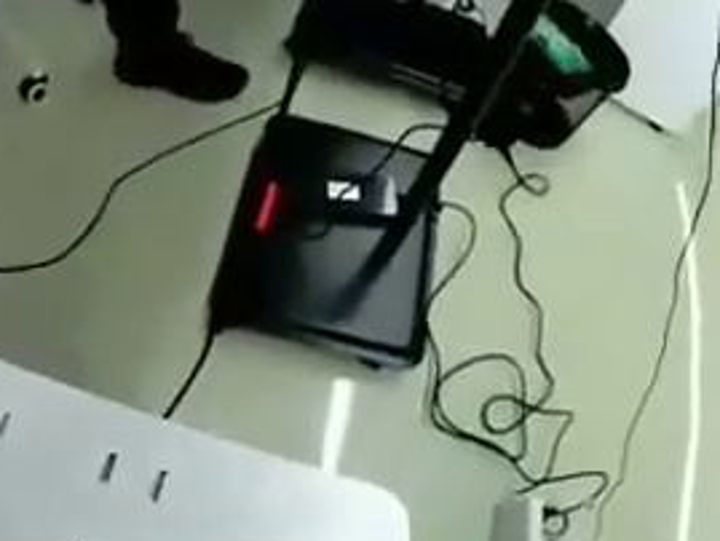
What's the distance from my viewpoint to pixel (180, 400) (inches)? 33.4 inches
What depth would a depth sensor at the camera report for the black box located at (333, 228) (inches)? 38.6 inches
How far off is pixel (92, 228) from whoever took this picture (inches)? 37.1 inches
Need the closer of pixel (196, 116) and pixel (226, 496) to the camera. pixel (226, 496)
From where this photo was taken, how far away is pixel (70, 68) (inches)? 42.9 inches
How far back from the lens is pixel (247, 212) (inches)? 38.7 inches
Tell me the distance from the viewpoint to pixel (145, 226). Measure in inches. 38.3 inches
